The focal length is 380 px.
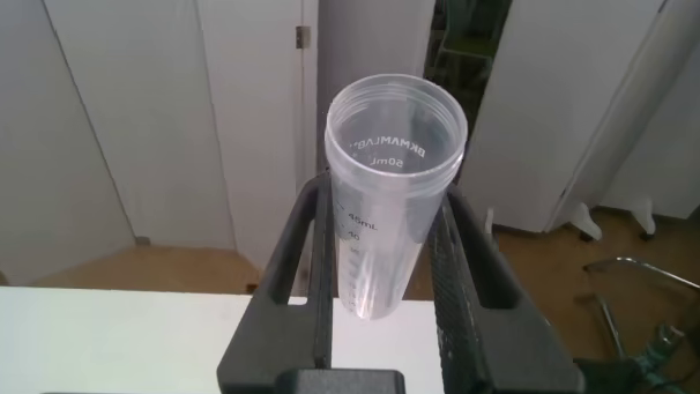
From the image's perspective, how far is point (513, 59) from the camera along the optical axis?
1195mm

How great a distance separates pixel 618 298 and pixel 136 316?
5.105 feet

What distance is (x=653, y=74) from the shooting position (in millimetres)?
1223

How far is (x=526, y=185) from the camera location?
1.441m

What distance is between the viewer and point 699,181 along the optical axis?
1.566 metres

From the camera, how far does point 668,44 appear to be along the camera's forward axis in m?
1.155

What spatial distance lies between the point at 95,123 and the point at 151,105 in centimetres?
21.2

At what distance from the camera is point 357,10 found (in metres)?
0.885

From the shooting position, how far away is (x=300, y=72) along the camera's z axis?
0.797 m

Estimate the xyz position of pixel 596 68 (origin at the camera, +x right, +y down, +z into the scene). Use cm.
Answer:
(75.8, -39.4, 115.4)

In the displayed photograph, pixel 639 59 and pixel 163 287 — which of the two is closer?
pixel 639 59

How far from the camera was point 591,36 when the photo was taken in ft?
3.632

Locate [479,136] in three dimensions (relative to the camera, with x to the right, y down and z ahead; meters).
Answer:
(0.473, -0.218, 1.371)

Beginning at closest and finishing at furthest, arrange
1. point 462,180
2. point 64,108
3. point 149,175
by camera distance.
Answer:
point 64,108 < point 149,175 < point 462,180

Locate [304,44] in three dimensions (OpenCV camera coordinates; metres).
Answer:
(-0.092, -0.309, 0.766)

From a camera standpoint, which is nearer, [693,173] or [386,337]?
[386,337]

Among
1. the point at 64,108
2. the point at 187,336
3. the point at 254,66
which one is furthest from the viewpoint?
the point at 64,108

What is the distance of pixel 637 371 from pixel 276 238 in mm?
1018

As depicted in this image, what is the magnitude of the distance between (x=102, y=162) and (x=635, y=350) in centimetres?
186.3

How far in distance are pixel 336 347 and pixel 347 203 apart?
1.113 feet

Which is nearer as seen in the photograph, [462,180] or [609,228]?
[462,180]

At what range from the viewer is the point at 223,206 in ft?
4.417

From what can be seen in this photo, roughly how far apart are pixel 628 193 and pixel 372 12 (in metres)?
1.493
